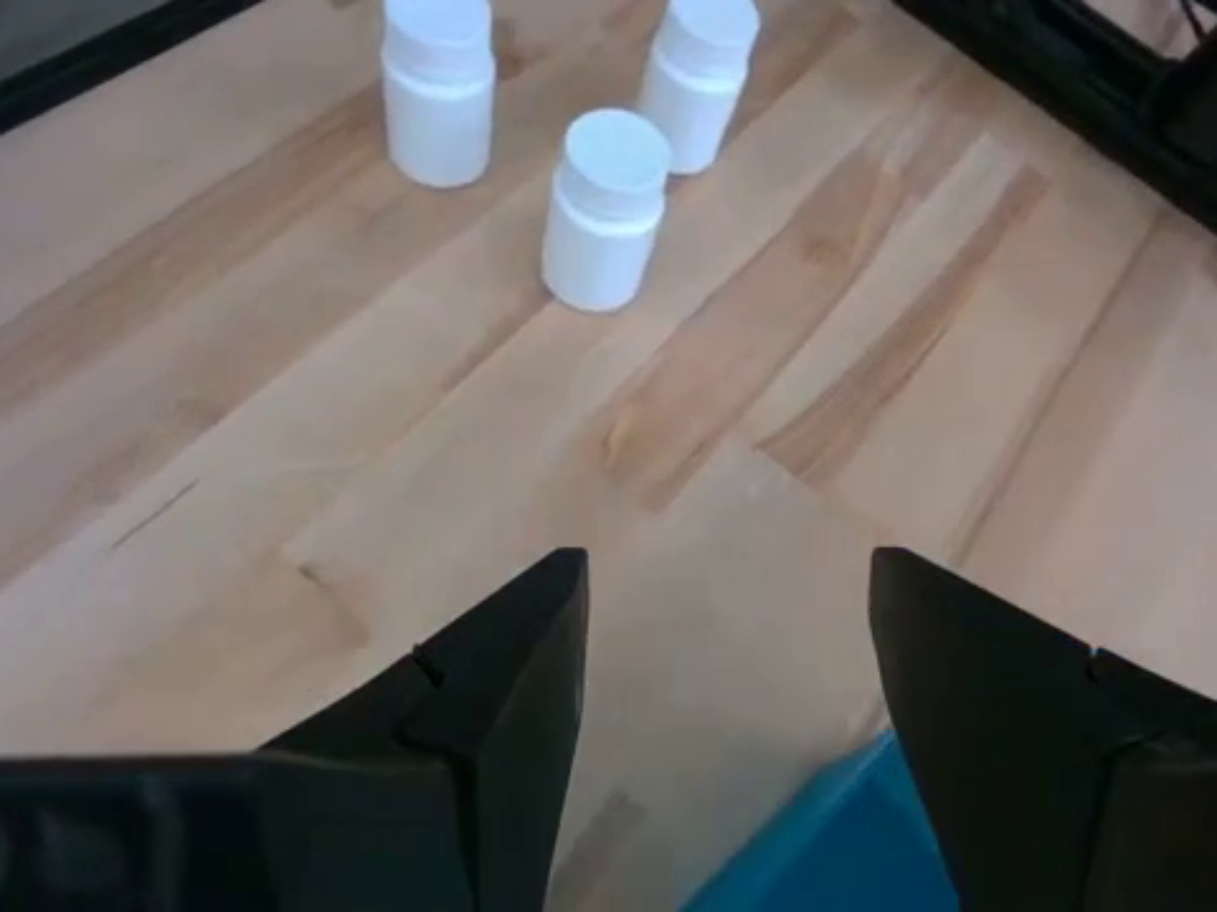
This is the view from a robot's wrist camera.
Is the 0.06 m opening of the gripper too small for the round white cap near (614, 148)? no
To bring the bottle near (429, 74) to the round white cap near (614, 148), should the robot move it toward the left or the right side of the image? right
